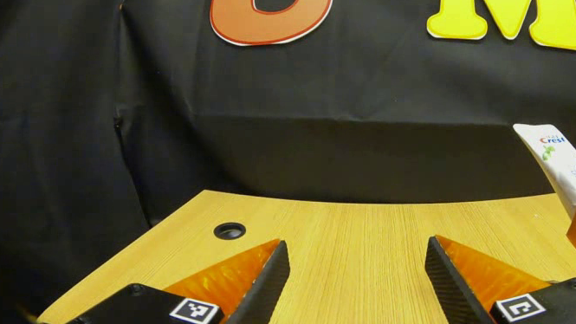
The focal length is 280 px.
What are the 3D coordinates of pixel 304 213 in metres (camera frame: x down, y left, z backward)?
(0.097, -0.024, -0.452)

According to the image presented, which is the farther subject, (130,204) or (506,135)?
(130,204)

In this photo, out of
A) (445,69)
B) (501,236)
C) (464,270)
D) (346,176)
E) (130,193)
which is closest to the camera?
(464,270)

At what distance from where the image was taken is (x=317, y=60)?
0.428m

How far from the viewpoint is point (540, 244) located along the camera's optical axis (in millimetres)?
246

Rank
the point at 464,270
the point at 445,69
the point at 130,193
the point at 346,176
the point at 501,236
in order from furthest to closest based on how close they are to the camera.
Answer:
the point at 130,193 > the point at 346,176 > the point at 445,69 > the point at 501,236 > the point at 464,270

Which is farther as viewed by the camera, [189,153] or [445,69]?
[189,153]

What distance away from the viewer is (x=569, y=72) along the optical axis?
27.0 centimetres

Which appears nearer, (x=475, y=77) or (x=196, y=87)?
(x=475, y=77)

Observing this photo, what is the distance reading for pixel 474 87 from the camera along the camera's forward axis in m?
0.355

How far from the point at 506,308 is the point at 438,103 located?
40.2cm

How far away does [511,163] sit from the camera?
372 mm

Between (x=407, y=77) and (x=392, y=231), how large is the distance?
275mm

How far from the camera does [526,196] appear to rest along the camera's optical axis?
382 mm

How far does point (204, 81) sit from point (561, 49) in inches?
26.64

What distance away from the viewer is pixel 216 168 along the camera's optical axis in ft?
1.848

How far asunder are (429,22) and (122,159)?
27.76 inches

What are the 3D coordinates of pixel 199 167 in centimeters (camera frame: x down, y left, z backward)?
(1.8, 19.3, -58.2)

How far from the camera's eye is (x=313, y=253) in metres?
0.345

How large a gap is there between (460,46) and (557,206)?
14.83 inches

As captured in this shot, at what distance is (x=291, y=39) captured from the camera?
0.431m

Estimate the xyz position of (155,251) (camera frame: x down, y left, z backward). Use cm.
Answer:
(14.8, 19.8, -35.0)

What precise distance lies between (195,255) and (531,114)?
22.95 inches
